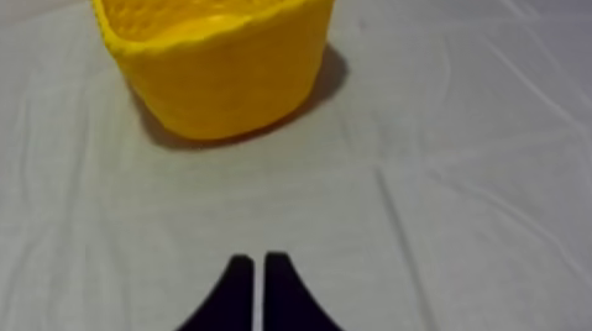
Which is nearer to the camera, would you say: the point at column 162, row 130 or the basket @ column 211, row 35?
basket @ column 211, row 35

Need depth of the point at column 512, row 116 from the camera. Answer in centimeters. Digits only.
37.0

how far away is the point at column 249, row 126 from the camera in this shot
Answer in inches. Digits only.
14.2

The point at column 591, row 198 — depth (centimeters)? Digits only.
31.0

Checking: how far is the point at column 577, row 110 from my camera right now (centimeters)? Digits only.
37.3

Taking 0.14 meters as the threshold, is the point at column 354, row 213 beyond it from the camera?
yes

